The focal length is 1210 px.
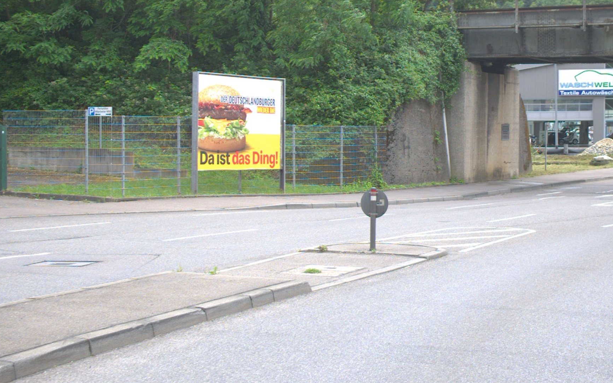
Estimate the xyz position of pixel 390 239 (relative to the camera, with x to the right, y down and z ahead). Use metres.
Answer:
(1.41, 0.81, 20.46)

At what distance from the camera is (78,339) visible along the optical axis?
901cm

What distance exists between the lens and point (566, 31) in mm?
42323

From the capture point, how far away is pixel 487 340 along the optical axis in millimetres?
10258

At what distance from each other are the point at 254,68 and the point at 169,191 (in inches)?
398

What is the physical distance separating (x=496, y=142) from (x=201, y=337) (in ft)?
118

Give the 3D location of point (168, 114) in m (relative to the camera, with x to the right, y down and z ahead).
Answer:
(-4.54, -2.51, 39.80)

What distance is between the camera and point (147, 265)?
16.0 meters

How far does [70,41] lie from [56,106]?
13.5ft

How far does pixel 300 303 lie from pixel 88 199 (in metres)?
18.4

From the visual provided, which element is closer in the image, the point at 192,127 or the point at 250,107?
the point at 250,107

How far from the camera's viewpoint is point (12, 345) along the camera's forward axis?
8629 mm

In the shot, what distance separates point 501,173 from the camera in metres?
45.7

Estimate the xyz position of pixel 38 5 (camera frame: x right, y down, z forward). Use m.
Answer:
(-10.24, -7.07, 46.15)

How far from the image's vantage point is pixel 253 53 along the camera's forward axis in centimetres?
4148

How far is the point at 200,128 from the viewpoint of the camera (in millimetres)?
39729

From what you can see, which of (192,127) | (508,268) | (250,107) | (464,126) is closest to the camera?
(508,268)

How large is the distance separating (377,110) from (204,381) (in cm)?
3178

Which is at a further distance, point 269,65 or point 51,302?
point 269,65

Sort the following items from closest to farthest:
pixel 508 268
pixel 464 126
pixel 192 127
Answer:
pixel 508 268, pixel 192 127, pixel 464 126

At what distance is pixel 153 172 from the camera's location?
123 ft

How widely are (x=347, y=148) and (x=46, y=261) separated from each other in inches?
908

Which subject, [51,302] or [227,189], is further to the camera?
[227,189]
